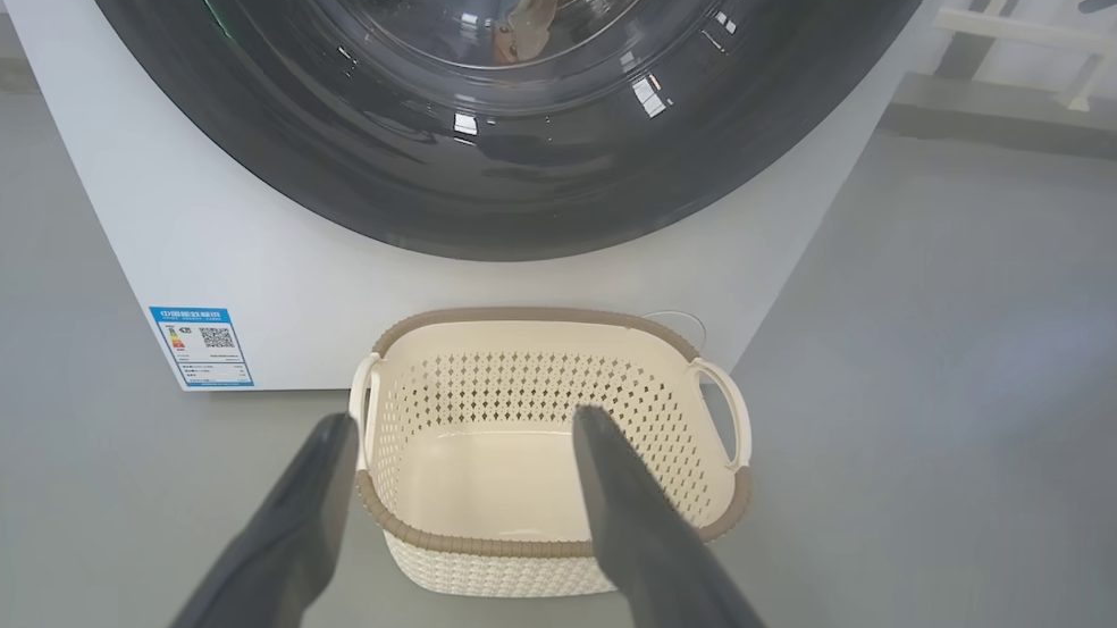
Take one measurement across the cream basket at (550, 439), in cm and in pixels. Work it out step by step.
Physical size ≈ 23.0 cm
Edge pixels: (547, 309), (555, 595)
Size in the image = √((555 − 547)² + (595 − 309)²) = 286 px
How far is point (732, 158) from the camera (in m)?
0.34
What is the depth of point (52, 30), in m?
0.32
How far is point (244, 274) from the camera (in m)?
0.45
